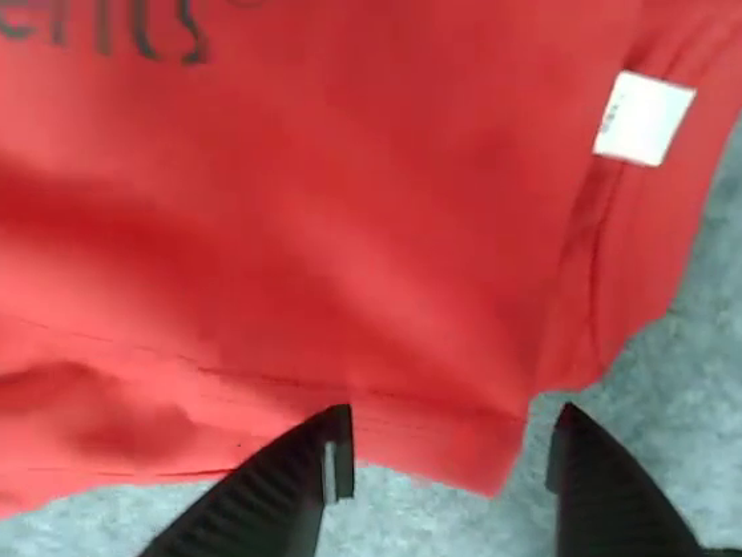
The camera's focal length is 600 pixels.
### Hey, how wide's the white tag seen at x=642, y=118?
0.6 inches

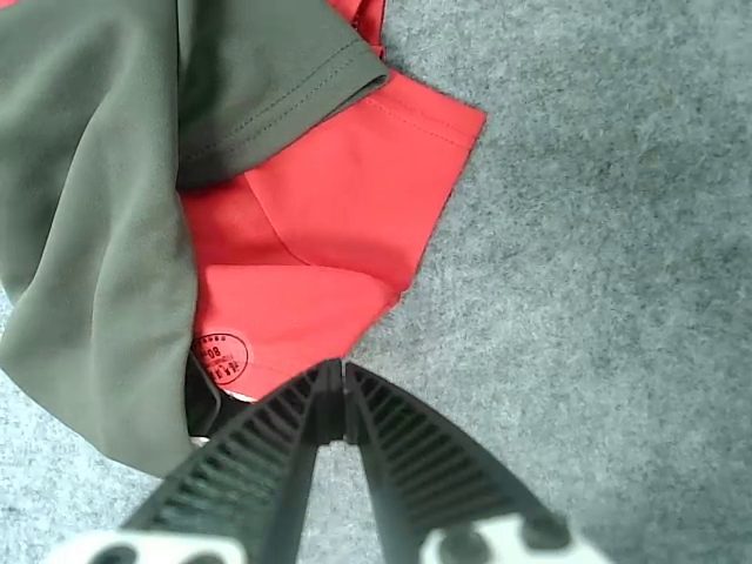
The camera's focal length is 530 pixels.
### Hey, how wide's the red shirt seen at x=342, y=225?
3.2 inches

